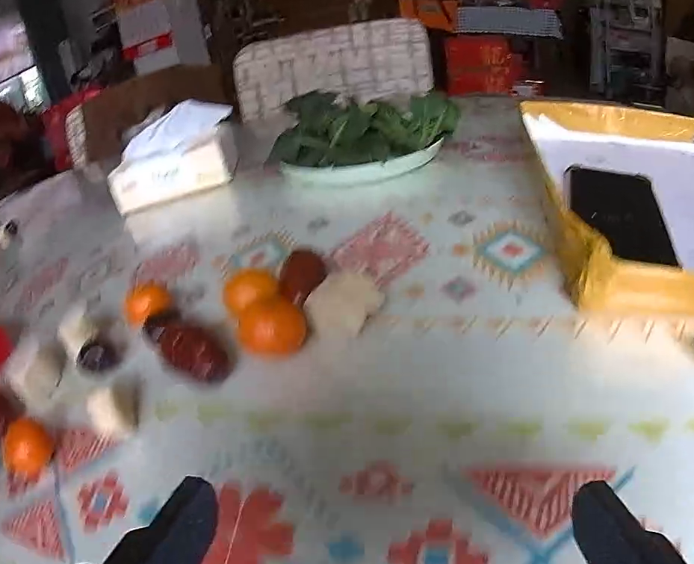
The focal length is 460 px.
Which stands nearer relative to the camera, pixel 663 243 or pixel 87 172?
pixel 663 243

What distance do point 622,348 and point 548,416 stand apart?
64 mm

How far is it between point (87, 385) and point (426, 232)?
0.856 feet

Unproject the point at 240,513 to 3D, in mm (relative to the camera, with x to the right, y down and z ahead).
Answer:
(-48, 97, 176)

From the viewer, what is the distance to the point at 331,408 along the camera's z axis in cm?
21.5

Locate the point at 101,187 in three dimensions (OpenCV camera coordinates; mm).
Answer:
(-389, -161, 648)

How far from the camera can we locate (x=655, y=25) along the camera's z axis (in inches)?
103.35

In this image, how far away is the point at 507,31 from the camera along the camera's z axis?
7.712ft

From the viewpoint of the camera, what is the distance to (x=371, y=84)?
90.1 centimetres

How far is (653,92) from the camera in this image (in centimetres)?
276.4

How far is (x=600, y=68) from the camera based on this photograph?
120.64 inches

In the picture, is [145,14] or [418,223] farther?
[145,14]

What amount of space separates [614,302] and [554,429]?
86mm

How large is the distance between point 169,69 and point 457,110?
81.0 centimetres

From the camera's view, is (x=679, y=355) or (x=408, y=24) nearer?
(x=679, y=355)

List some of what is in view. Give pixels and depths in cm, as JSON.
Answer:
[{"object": "black phone", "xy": [621, 215], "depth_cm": 28.7}, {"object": "tissue box", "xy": [173, 170], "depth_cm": 47.6}, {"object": "patterned tablecloth", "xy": [476, 376], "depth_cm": 21.4}]

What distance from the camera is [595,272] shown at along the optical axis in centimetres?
21.1

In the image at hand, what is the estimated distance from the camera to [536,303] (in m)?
0.248
